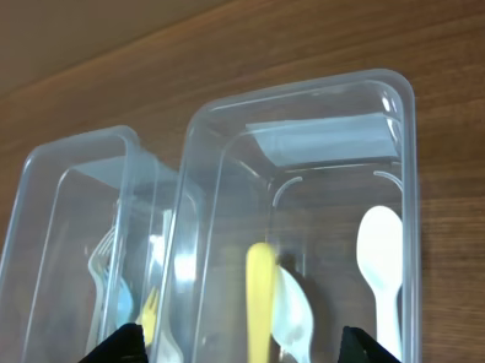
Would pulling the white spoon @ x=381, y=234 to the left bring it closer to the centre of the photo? yes
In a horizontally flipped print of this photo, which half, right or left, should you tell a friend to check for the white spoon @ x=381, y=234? left
